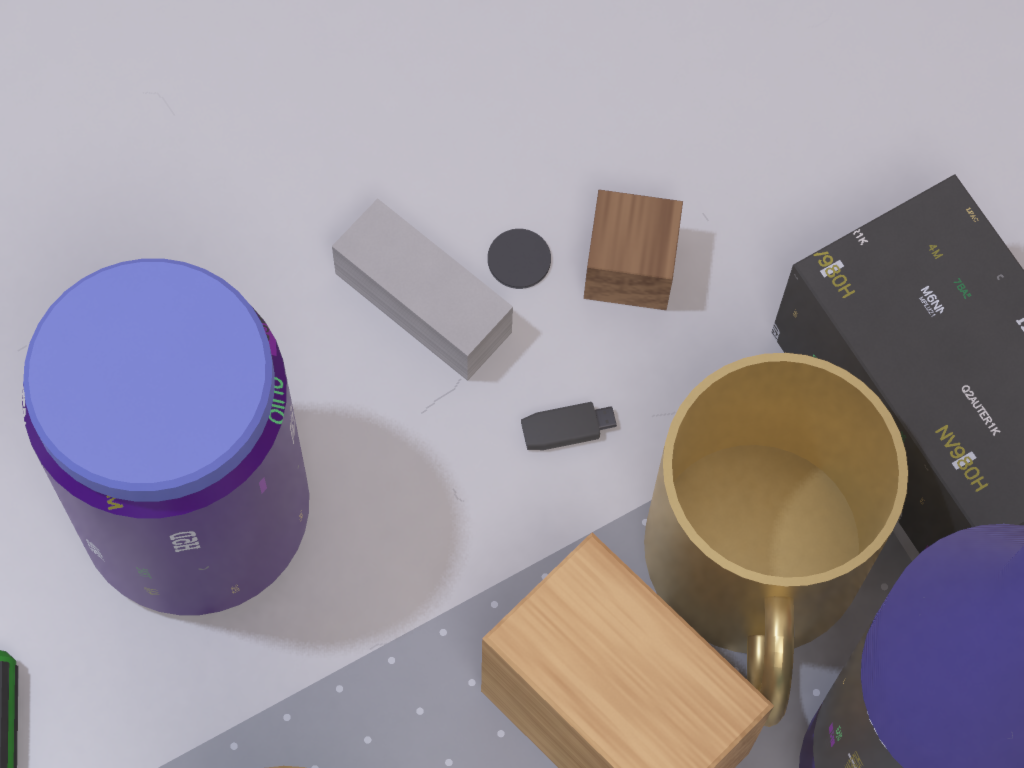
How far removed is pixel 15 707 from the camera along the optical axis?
887 mm

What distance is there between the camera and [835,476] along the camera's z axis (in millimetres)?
921

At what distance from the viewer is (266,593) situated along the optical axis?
913 mm

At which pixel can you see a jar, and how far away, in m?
(168,434), 0.778 m

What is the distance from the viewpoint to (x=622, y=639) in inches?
32.48

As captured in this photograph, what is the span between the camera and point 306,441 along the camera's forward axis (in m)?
0.933

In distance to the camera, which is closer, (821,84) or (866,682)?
(866,682)

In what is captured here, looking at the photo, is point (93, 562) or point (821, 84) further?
point (821, 84)

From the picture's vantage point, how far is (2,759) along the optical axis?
87.5 cm

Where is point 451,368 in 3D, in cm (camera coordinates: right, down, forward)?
(-2.3, -0.6, 94.4)

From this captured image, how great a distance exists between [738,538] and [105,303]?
0.260 metres

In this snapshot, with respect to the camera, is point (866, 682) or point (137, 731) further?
point (137, 731)

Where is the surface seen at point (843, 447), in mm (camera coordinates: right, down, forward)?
(118, 23, 893)

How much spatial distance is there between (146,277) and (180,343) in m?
0.025

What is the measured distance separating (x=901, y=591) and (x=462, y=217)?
30.6 centimetres

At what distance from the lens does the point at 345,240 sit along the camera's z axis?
3.057 ft

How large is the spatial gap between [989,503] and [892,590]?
14.4cm

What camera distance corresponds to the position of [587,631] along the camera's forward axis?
32.51 inches

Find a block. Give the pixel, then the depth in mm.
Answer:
(616, 674), 821 mm
